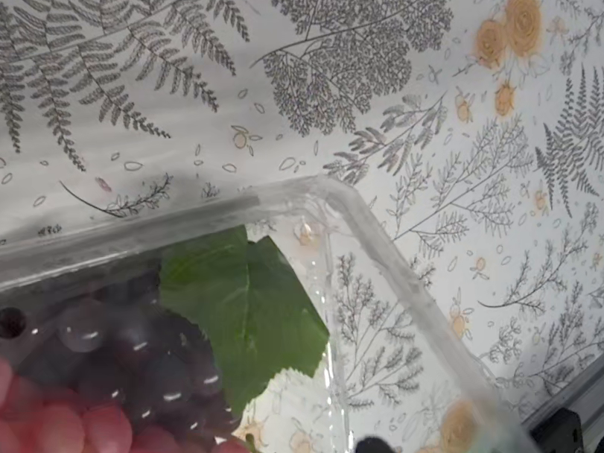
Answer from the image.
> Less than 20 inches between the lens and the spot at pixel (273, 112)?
yes
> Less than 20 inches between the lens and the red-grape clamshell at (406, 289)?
yes
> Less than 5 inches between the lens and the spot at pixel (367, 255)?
no
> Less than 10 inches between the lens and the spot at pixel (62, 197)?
yes
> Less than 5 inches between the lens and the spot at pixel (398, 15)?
no
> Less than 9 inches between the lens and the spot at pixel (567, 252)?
no
